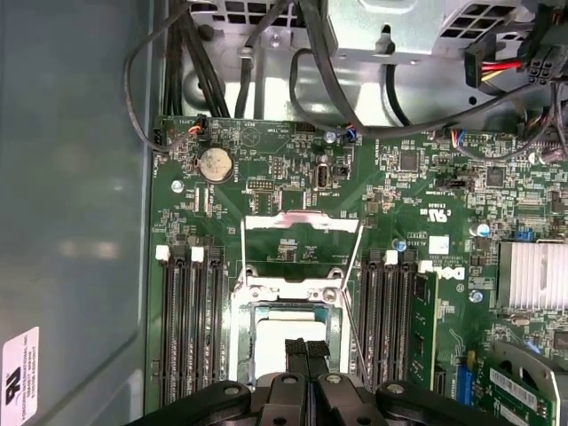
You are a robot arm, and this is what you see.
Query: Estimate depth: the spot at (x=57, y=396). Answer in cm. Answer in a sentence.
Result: The spot at (x=57, y=396) sits 13.1 cm from the camera.
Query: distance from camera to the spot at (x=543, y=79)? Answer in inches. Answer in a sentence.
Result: The spot at (x=543, y=79) lies at roughly 5.6 in from the camera.
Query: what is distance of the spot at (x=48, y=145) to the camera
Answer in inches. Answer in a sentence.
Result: In camera coordinates, the spot at (x=48, y=145) has a depth of 4.7 in.
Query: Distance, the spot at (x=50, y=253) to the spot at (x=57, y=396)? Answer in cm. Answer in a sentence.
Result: The real-world distance between the spot at (x=50, y=253) and the spot at (x=57, y=396) is approximately 5.5 cm.
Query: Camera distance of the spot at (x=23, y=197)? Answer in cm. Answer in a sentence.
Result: The range from the camera to the spot at (x=23, y=197) is 10.8 cm.
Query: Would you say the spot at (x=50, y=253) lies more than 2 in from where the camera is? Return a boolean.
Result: True
